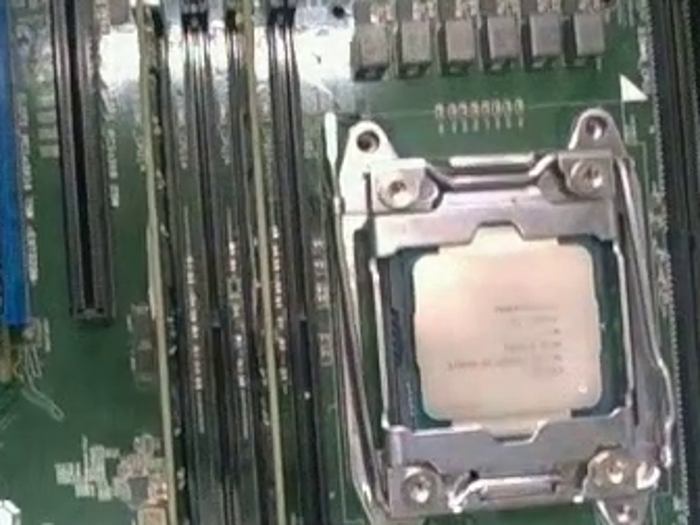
Operator: how wide would u say the square CPU socket is
Tell me briefly.
Robot: Width-wise, the square CPU socket comes in at 43 mm.
